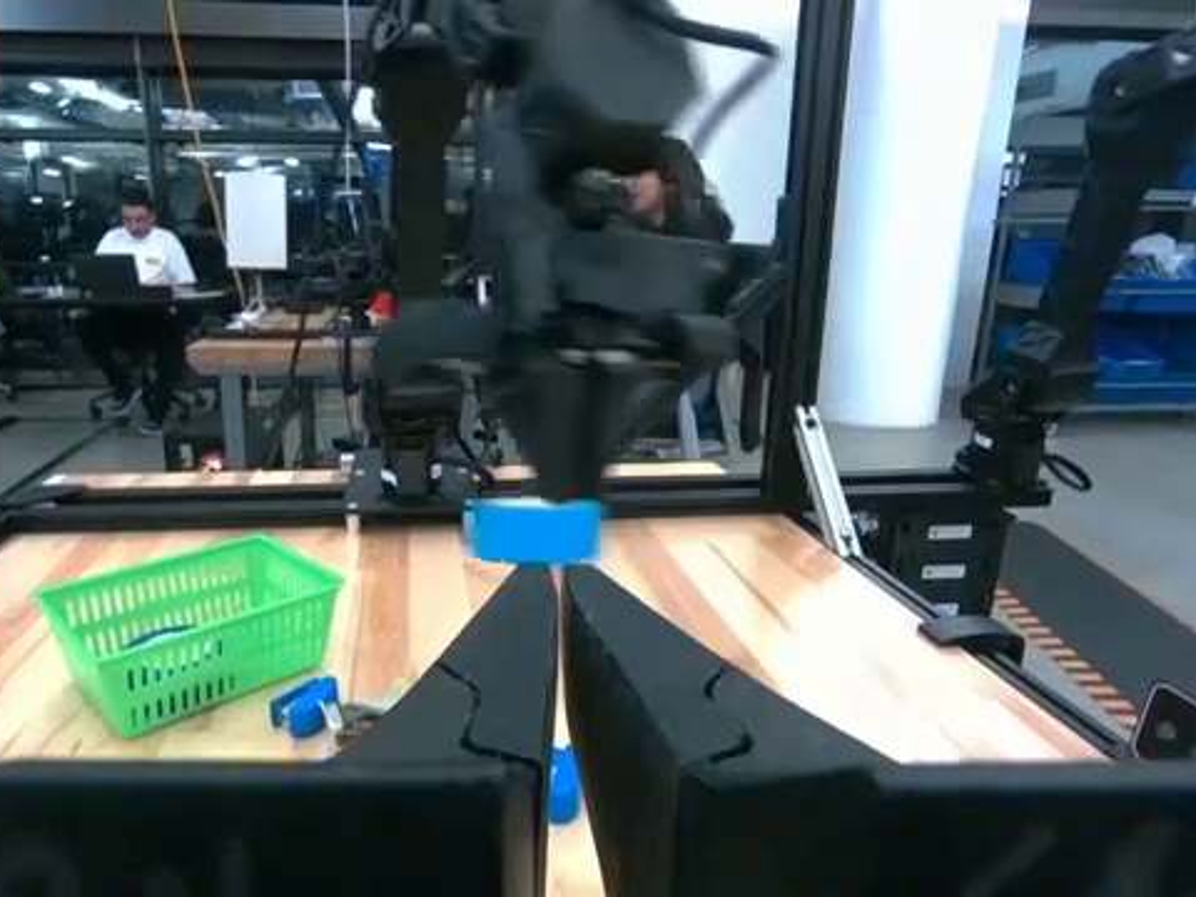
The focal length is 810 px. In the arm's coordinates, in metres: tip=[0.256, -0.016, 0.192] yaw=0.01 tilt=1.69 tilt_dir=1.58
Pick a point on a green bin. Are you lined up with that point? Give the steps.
Green bin: pixel (158, 656)
Spot straight below the gripper: below the image
Gap right in the image ≈ -0.186 m
Gap up in the image ≈ 0.291 m
Image right, in the arm's axes = (cos(yaw), sin(yaw)) = (cos(0.01), sin(0.01)) = (1.000, 0.010)
Image up, in the arm's axes = (-sin(yaw), cos(yaw)) = (-0.010, 1.000)
Move = gap right × image right + gap up × image up = -0.186 × (1.000, 0.010) + 0.291 × (-0.010, 1.000) = (-0.189, 0.289) m
New position = tip + move = (0.256, -0.016) + (-0.189, 0.289) = (0.067, 0.273) m
Length of the move = √((-0.189)² + 0.289²) = 0.345 m
Lined up (within 0.02 m)? 0.345 ≥ 0.02, so no
